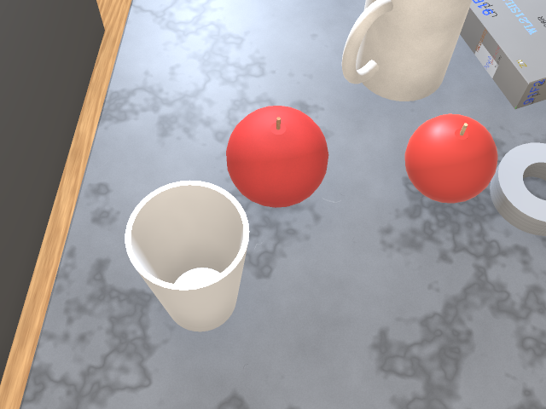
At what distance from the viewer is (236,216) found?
35.0cm

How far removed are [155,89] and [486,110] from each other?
0.261m

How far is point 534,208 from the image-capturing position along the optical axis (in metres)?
0.433

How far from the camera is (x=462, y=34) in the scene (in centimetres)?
53.5

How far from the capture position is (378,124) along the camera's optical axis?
49.0 centimetres

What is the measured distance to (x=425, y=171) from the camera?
421 mm

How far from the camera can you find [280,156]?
0.401 metres

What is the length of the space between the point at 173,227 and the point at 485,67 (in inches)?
11.77

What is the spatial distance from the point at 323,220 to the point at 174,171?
0.376ft

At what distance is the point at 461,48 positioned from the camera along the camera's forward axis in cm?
53.2

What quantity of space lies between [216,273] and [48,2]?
92.3 centimetres

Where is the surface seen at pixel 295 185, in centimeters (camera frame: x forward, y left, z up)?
(40.9, -1.5, 1.2)

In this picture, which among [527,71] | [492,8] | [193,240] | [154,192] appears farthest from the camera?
[492,8]

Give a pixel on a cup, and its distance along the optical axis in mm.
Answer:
(190, 250), 405 mm

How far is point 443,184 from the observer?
16.48 inches

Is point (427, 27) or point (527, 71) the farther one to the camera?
point (527, 71)

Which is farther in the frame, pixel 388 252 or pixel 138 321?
pixel 388 252

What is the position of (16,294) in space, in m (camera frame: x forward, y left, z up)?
(1.120, 0.451, -0.158)
